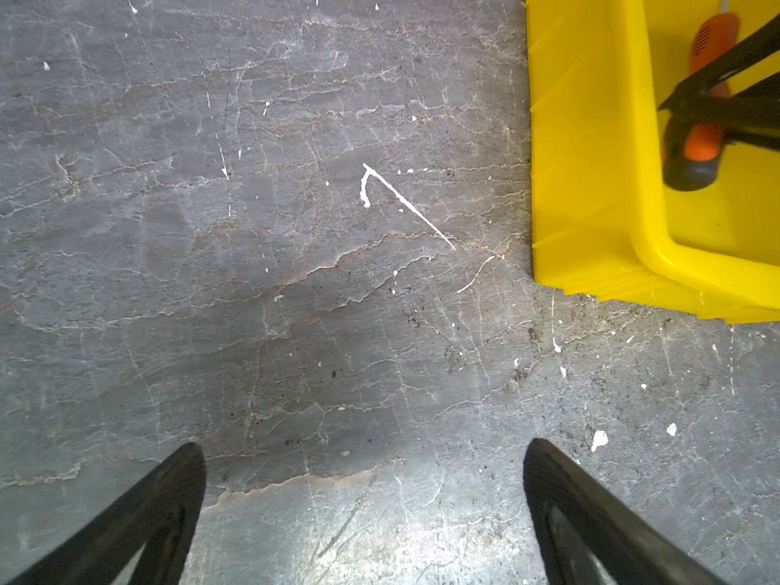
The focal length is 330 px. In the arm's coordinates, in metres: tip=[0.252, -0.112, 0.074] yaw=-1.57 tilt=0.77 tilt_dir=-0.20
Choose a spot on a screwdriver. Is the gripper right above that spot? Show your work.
Screwdriver: at (703, 146)
Where the gripper would land: (336, 438)
Gap right in the picture ~ 0.171 m
Gap up in the picture ~ 0.128 m
Picture right, in the arm's axes = (cos(yaw), sin(yaw)) = (cos(-1.57), sin(-1.57)) = (0.001, -1.000)
Picture up, in the arm's axes = (-sin(yaw), cos(yaw)) = (1.000, 0.001)
Move = gap right * picture right + gap up * picture up = 0.171 * (0.001, -1.000) + 0.128 * (1.000, 0.001) = (0.128, -0.171) m
Goal = tip + move = (0.252, -0.112) + (0.128, -0.171) = (0.380, -0.283) m
Length of the move = sqrt(0.128**2 + (-0.171)**2) = 0.214 m
Lined up (within 0.02 m)? 0.214 >= 0.02, so no
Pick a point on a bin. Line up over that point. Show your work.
Bin: at (582, 152)
Where the gripper would land: (336, 438)
Gap right in the picture ~ 0.117 m
Gap up in the picture ~ 0.129 m
Picture right, in the arm's axes = (cos(yaw), sin(yaw)) = (cos(-1.57), sin(-1.57)) = (0.001, -1.000)
Picture up, in the arm's axes = (-sin(yaw), cos(yaw)) = (1.000, 0.001)
Move = gap right * picture right + gap up * picture up = 0.117 * (0.001, -1.000) + 0.129 * (1.000, 0.001) = (0.129, -0.117) m
Goal = tip + move = (0.252, -0.112) + (0.129, -0.117) = (0.381, -0.229) m
Length of the move = sqrt(0.129**2 + (-0.117)**2) = 0.174 m
Lined up to begin with (within 0.02 m)? 0.174 >= 0.02, so no
